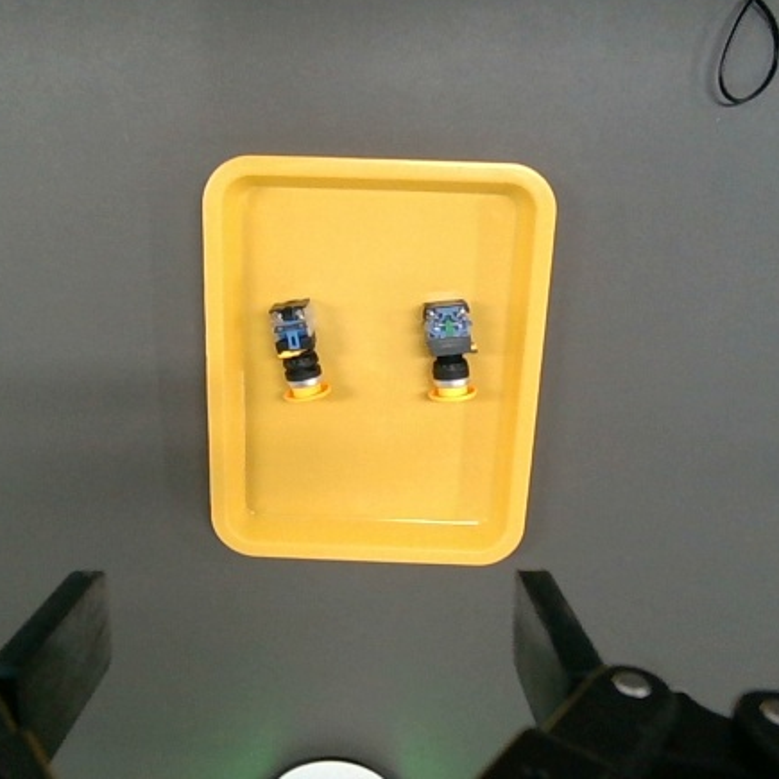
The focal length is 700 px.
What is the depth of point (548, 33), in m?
0.507
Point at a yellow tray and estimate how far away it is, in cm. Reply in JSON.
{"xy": [371, 473], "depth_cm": 60.3}
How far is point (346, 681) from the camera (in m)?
0.659
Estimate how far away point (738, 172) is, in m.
0.527
